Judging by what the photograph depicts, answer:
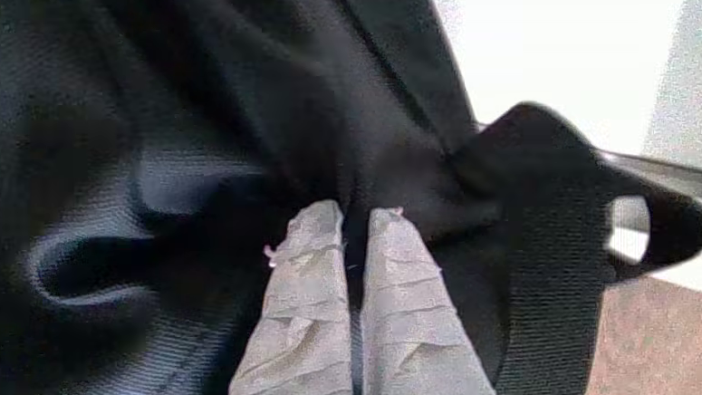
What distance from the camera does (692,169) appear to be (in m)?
0.580

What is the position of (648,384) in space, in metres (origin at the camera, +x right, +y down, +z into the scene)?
(0.381, 0.241, 0.771)

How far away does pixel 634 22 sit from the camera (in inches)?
22.20

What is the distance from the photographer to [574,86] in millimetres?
544

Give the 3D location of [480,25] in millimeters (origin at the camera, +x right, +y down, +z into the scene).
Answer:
(101, -134, 488)

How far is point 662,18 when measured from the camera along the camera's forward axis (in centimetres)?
57.4

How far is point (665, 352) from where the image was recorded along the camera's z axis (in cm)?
77.6

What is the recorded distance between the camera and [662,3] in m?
0.575

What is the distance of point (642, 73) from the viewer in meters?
0.576

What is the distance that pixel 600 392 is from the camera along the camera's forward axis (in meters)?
0.719

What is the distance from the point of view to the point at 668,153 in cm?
59.6

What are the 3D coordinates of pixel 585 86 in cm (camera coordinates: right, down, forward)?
(20.5, -9.6, 54.9)
